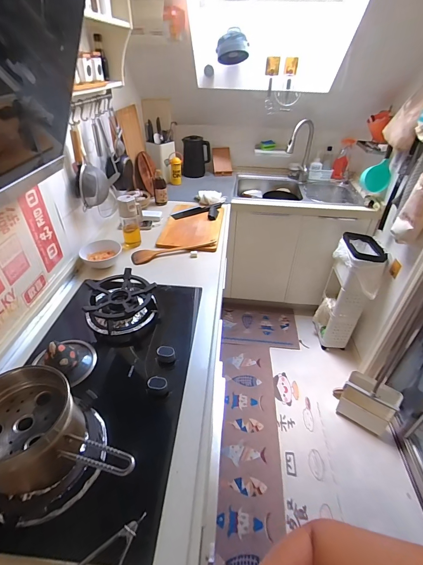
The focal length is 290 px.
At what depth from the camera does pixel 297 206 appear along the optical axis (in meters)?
1.645

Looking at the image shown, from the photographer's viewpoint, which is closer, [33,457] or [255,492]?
[33,457]

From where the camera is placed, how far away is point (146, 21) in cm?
119.0

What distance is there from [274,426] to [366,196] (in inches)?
51.79

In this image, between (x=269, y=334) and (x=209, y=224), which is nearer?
(x=209, y=224)

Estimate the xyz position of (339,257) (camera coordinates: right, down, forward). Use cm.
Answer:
(69.2, -13.8, 157.7)

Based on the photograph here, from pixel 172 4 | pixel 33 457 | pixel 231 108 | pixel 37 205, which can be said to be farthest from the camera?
pixel 231 108

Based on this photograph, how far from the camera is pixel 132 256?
117.7 centimetres

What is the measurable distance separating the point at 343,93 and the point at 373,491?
7.087 feet

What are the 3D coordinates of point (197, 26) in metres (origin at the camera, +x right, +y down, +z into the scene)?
(-0.067, -1.201, 1.369)

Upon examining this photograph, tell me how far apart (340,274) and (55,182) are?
139.3 centimetres

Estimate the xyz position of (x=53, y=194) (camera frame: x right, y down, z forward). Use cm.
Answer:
(-52.2, -29.2, 96.3)

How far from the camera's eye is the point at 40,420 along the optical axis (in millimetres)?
515

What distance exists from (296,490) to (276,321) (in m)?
0.999

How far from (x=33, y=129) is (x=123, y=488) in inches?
61.42

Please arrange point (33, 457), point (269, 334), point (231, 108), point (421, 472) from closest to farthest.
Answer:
point (33, 457), point (421, 472), point (231, 108), point (269, 334)

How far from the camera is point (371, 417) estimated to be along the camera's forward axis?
4.718ft

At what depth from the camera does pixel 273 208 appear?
166.9 centimetres

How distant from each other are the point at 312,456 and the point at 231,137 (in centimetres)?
178.4

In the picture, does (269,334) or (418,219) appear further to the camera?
(269,334)

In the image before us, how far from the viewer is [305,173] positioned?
179.7 centimetres

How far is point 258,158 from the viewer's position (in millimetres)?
1853

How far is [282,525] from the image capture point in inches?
45.28
